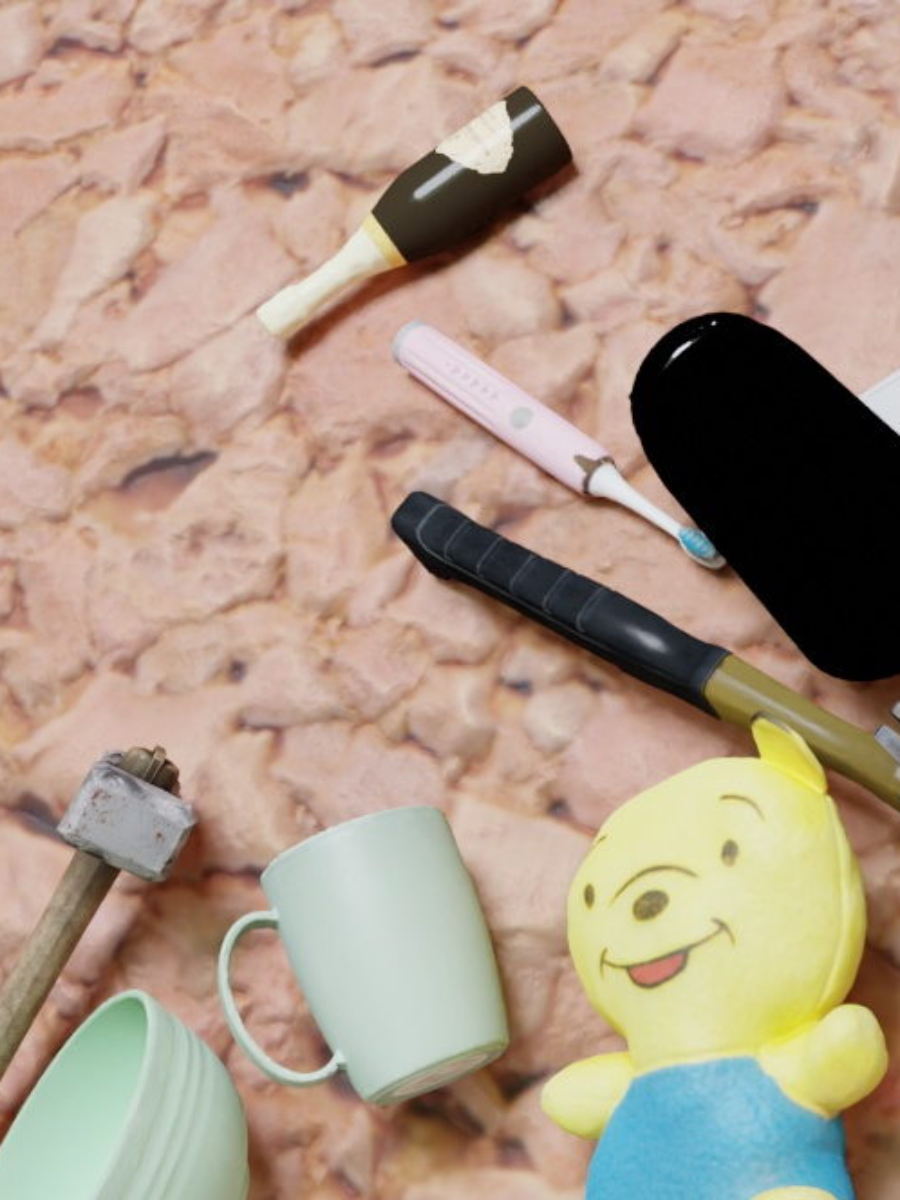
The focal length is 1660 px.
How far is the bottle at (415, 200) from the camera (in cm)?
86.8
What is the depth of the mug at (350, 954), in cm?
67.9
